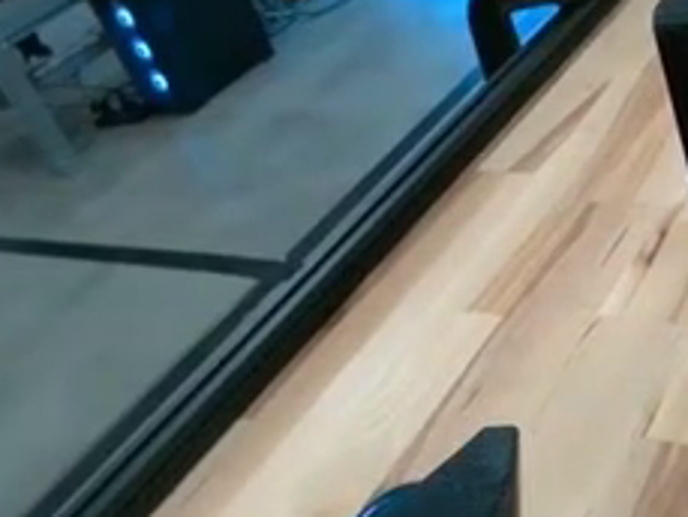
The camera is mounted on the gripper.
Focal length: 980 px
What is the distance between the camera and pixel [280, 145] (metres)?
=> about 3.086 m
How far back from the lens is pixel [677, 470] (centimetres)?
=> about 32.0 cm
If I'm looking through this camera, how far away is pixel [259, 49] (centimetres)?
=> about 374.8 cm
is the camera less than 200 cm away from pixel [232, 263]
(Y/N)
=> N
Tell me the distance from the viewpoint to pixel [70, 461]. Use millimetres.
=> about 2095 mm
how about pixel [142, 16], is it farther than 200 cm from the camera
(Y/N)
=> Y
